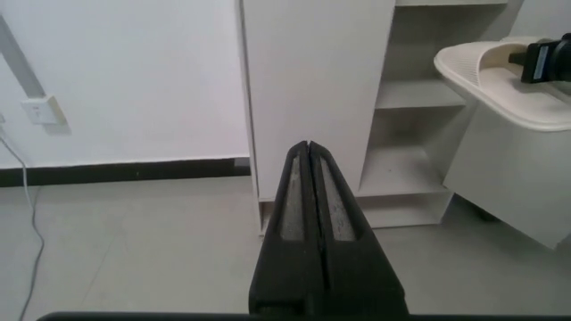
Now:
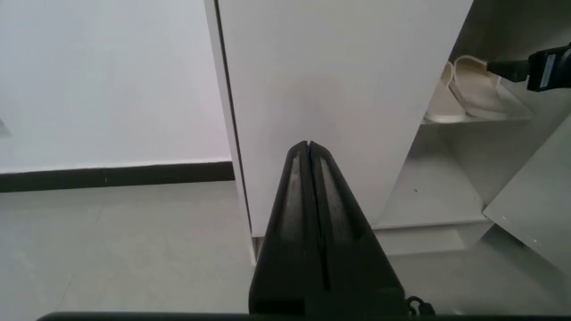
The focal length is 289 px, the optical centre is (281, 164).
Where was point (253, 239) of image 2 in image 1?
[262, 205]
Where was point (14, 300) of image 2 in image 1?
[67, 260]
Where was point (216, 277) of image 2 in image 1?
[230, 244]
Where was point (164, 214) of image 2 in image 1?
[186, 199]
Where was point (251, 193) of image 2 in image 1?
[262, 158]
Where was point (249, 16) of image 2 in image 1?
[266, 30]
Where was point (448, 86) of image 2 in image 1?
[401, 88]
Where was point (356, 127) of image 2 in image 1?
[333, 105]
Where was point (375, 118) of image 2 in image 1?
[345, 98]
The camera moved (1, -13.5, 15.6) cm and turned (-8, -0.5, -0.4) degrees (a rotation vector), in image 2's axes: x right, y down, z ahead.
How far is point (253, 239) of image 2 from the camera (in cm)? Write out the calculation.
In image 1: (262, 205)
Lens distortion: small
Corrected for the turn = (262, 205) rotated by (8, 0.5, 0.4) degrees = (265, 164)
Shift in y = 164 - 239 = -75 px
Pixels from centre = 164 - 164 = 0 px
Depth = (focal length * move down - pixels from centre * move ahead) / shift = (289 * (-13.5) - 0 * 15.6) / (-75) = (-3901.5 - 0) / (-75) = -3901.5 / (-75) = 52.0 cm
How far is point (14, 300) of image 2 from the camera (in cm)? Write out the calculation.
In image 1: (67, 260)
Lens distortion: small
Corrected for the turn = (67, 260) rotated by (8, 0.5, 0.4) degrees = (78, 215)
Shift in y = 215 - 300 = -85 px
Pixels from centre = 215 - 164 = 51 px
Depth = (focal length * move down - pixels from centre * move ahead) / shift = (289 * (-13.5) - 51 * 15.6) / (-85) = (-3901.5 - 795.6) / (-85) = -4697.1 / (-85) = 55.3 cm
